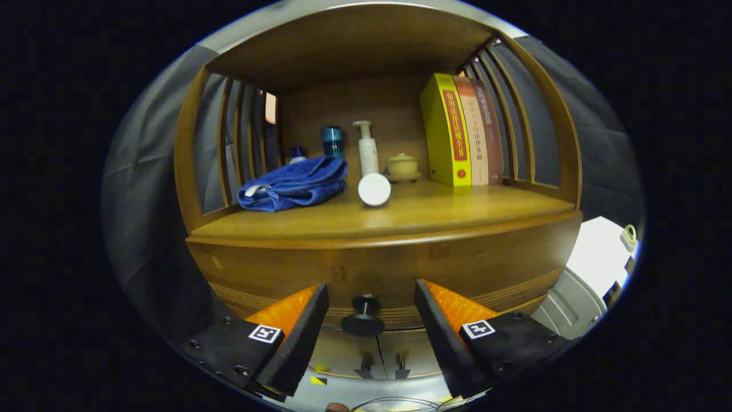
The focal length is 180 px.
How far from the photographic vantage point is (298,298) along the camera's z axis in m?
0.115

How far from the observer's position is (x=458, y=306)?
0.095 metres

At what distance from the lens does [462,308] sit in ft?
0.299

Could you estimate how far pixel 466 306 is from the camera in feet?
0.301

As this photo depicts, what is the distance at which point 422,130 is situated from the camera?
573 mm

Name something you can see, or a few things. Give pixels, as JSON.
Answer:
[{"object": "blue can", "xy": [333, 142]}, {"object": "countertop", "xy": [446, 214]}, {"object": "white pump bottle", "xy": [366, 148]}, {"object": "dark round drawer knob", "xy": [362, 317]}, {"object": "small lidded cup", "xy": [403, 167]}, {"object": "folded blue towel", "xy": [295, 185]}]

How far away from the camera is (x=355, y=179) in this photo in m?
0.633

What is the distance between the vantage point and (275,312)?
0.296ft

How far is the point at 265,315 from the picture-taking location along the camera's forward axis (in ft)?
0.271
